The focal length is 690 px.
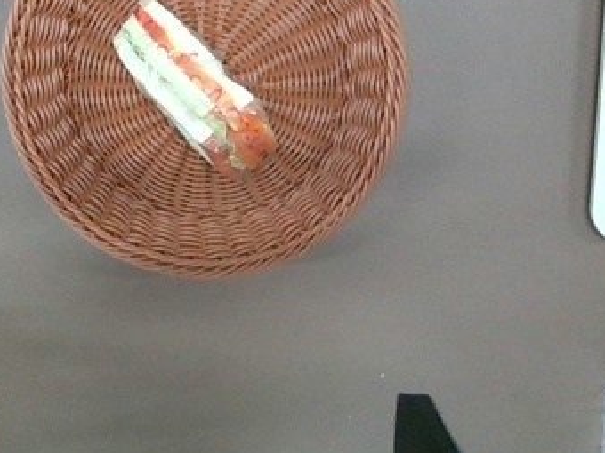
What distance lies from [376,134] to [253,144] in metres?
0.108

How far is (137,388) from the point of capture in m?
0.616

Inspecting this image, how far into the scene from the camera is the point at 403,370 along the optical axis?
0.631 meters

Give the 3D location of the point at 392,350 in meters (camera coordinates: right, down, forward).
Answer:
(0.078, 0.109, 0.624)

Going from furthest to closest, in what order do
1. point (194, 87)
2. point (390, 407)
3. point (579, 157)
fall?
point (390, 407), point (579, 157), point (194, 87)

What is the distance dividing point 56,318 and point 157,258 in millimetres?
139

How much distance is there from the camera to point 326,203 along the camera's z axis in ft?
1.758

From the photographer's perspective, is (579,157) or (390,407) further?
(390,407)

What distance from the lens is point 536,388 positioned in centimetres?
64.6

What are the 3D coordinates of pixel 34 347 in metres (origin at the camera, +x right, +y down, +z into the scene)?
(-0.236, 0.106, 0.597)

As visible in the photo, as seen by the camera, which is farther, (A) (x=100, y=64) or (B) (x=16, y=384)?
(B) (x=16, y=384)

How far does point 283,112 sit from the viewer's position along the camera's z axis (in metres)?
0.542

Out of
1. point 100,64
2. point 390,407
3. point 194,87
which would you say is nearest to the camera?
point 194,87

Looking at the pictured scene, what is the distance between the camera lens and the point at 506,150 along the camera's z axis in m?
0.579

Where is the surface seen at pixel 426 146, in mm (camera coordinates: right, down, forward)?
(100, -66, 573)

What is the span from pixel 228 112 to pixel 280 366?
0.899 feet

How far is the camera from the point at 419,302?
2.011ft

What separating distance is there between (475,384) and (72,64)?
44.4cm

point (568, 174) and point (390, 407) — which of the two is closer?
point (568, 174)

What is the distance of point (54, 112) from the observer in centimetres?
51.3

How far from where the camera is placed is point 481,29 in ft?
1.799

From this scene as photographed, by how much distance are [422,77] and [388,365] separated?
0.832 ft

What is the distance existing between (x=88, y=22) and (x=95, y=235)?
164mm
